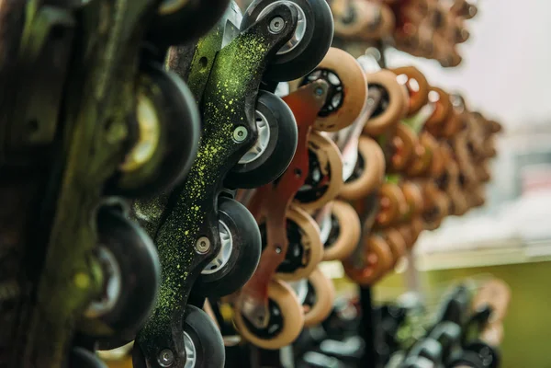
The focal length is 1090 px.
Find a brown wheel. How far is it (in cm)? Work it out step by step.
Position in the image: (338, 89)
Edges: (338, 49), (338, 130)
Apparent size = 130 - 49 = 81 px
True size ≈ 7.5 cm
Depth = focal length · true size / apparent size = 1090 · 7.5 / 81 = 100.9 cm
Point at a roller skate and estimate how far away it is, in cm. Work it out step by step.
Position in the image: (295, 211)
Edges: (267, 346), (339, 51)
Apparent size = √((339 - 267)² + (346 - 51)²) = 304 px
True size ≈ 29.1 cm
Depth = focal length · true size / apparent size = 1090 · 29.1 / 304 = 104.3 cm
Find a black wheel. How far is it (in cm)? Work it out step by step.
Position in the image: (125, 276)
Edges: (119, 213), (125, 342)
Apparent size = √((125 - 119)² + (342 - 213)²) = 129 px
True size ≈ 7.8 cm
Depth = focal length · true size / apparent size = 1090 · 7.8 / 129 = 65.9 cm
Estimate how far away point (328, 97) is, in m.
1.018
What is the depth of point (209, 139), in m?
0.835
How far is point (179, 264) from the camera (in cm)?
82.5
